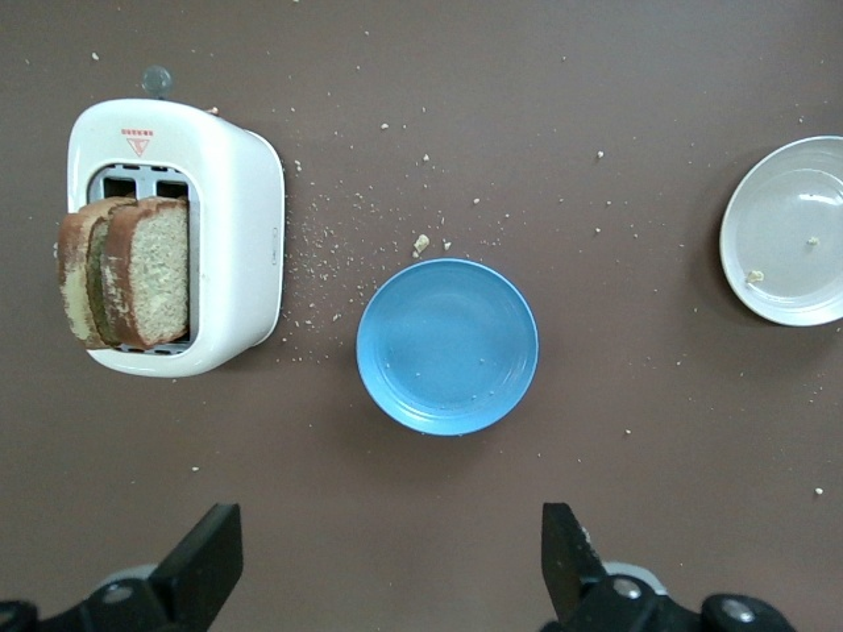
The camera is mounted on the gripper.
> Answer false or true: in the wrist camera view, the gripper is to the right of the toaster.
true
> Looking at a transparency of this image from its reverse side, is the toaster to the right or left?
right
